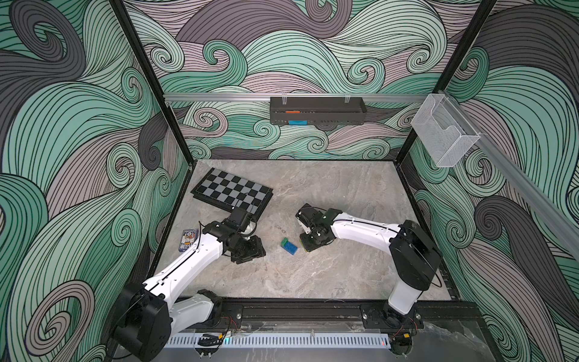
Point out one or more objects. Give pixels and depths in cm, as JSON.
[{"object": "black base rail", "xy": [242, 315], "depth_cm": 75.2}, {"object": "black grey chessboard", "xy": [237, 195], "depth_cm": 103.3}]
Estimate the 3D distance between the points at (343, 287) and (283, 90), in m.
0.838
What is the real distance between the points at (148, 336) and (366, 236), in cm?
48.8
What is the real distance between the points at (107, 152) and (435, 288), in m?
1.225
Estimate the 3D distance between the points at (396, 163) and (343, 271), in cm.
72.1
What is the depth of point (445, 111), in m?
0.869
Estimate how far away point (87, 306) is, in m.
0.623
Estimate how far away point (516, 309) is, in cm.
64.5
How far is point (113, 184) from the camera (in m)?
0.715
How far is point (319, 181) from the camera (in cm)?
114.4
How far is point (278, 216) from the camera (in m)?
1.013
